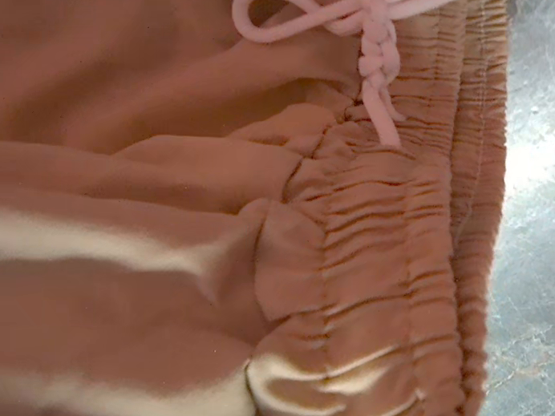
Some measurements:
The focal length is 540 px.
The camera is separated from the surface at (439,348) by 10.3 centimeters.
For the surface at (529,224) versus the surface at (301,14), the deeper object is the surface at (529,224).
Between the surface at (413,406) and the surface at (249,97), the one closer to the camera is the surface at (413,406).
